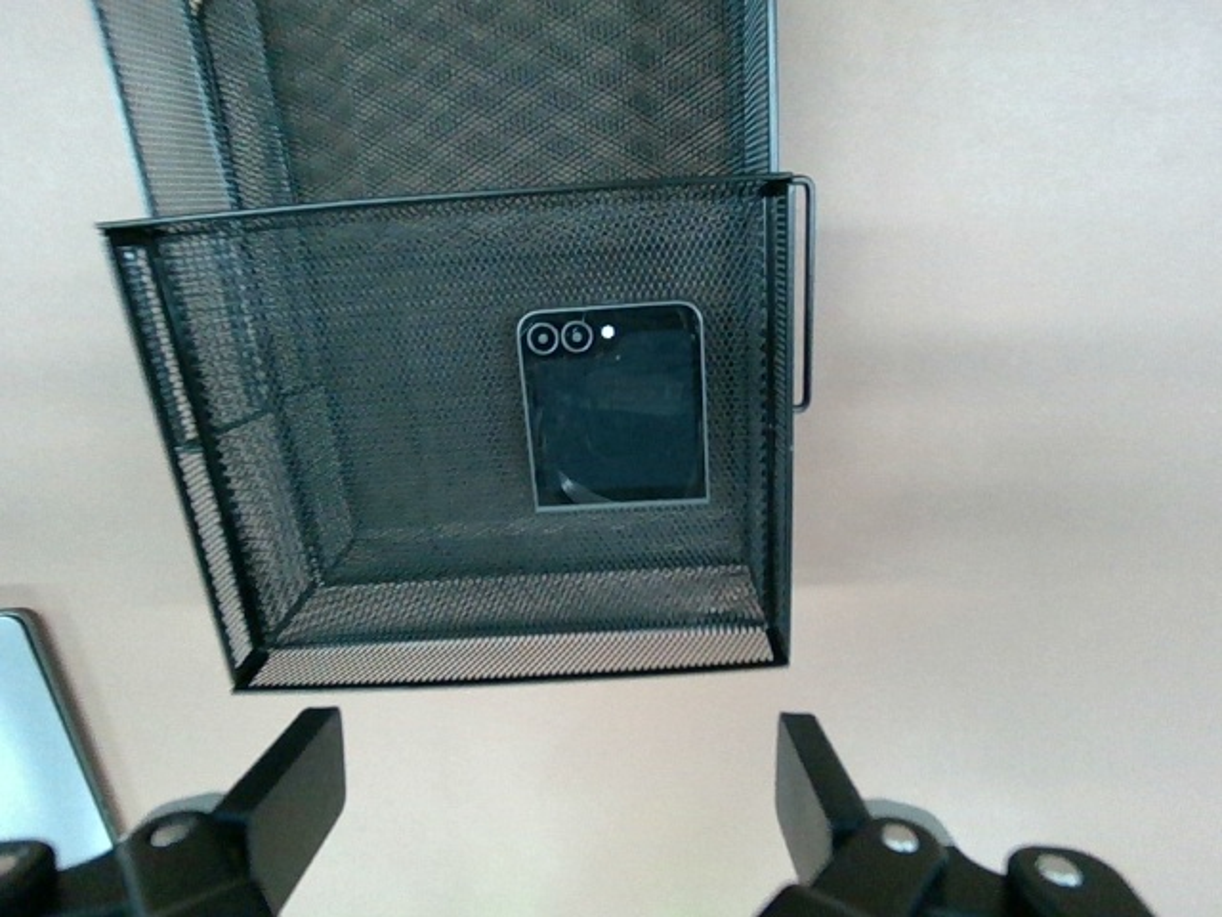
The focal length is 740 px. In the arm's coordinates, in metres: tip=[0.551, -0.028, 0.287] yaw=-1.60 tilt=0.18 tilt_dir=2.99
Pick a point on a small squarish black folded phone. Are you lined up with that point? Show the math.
Small squarish black folded phone: pixel (613, 405)
Where the gripper would land: (593, 502)
Gap right in the picture: about 0.009 m
Gap up in the picture: about 0.041 m
Picture right, in the arm's axes = (cos(yaw), sin(yaw)) = (cos(-1.60), sin(-1.60)) = (-0.029, -1.000)
Picture up, in the arm's axes = (-sin(yaw), cos(yaw)) = (1.000, -0.029)
Move = gap right * picture right + gap up * picture up = 0.009 * (-0.029, -1.000) + 0.041 * (1.000, -0.029) = (0.041, -0.010) m
Target = tip + move = (0.551, -0.028) + (0.041, -0.010) = (0.592, -0.038) m
Length of the move = sqrt(0.041^2 + (-0.010)^2) = 0.042 m
Lined up (within 0.02 m)? 0.042 >= 0.02, so no
